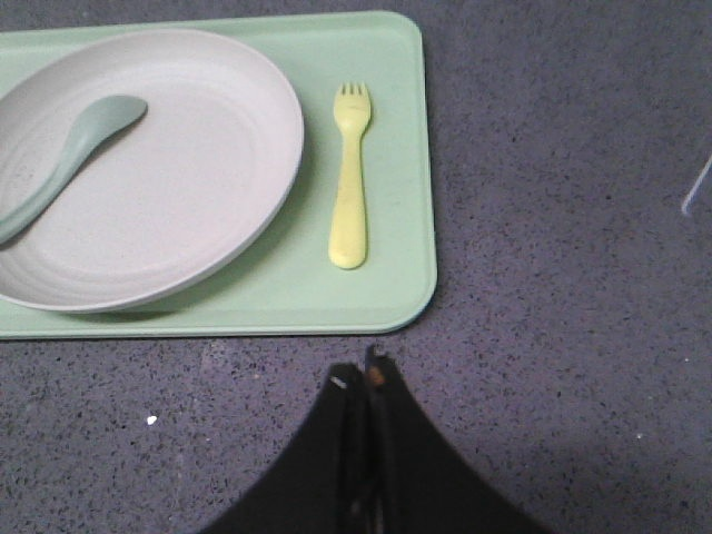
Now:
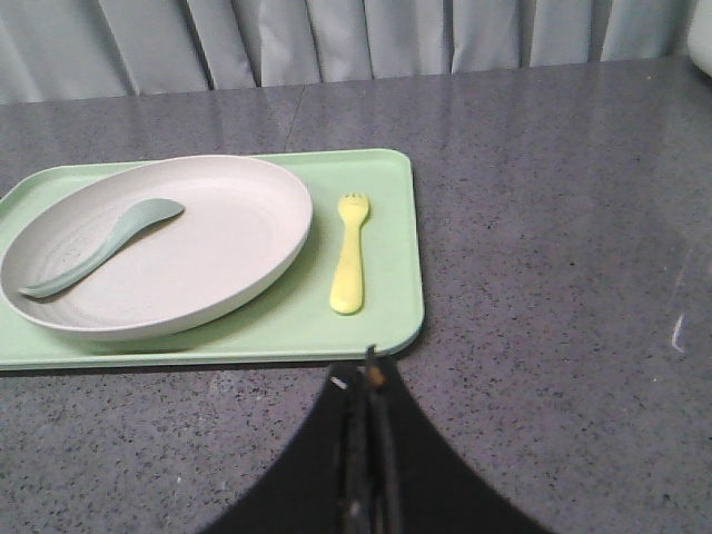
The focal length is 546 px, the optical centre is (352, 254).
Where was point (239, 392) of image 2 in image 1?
[235, 367]
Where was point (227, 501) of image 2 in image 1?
[231, 501]
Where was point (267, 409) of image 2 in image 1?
[266, 391]
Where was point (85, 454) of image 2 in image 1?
[77, 442]
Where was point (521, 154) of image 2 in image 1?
[557, 20]
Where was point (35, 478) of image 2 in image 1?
[29, 471]
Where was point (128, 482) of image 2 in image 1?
[127, 476]
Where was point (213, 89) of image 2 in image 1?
out of view
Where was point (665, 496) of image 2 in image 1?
[683, 503]
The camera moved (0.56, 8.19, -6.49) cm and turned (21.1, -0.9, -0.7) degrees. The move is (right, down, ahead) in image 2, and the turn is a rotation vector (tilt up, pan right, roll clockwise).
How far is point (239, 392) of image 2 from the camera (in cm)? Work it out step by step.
Match in image 1: (235, 367)
Lens distortion: small
Corrected for the turn = (235, 367) rotated by (-21.1, 0.9, 0.7) degrees = (223, 603)
Parallax in y = 603 - 392 = 211 px
Pixels from centre = 603 - 254 = 349 px
Depth = (focal length * move down - pixels from centre * move ahead) / parallax = (546 * 8.19 - 349 * (-6.49)) / 211 = (4471.74 - (-2265.01)) / 211 = 6736.75 / 211 = 31.9 cm
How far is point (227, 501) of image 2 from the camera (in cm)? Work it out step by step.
Match in image 1: (231, 501)
Lens distortion: small
Corrected for the turn = (231, 501) rotated by (-21.1, 0.9, 0.7) degrees = (200, 804)
Parallax in y = 804 - 501 = 303 px
Pixels from centre = 804 - 254 = 550 px
Depth = (focal length * move down - pixels from centre * move ahead) / parallax = (546 * 8.19 - 550 * (-6.49)) / 303 = (4471.74 - (-3569.5)) / 303 = 8041.24 / 303 = 26.5 cm
